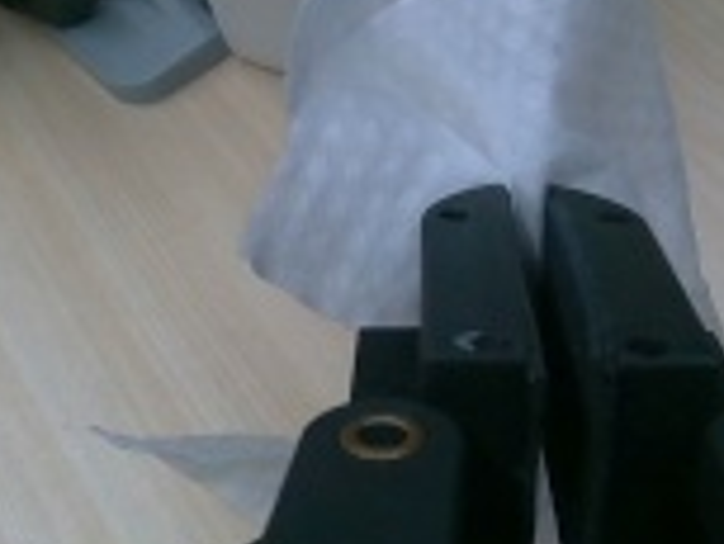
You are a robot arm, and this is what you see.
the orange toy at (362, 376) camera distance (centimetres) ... Not visible.
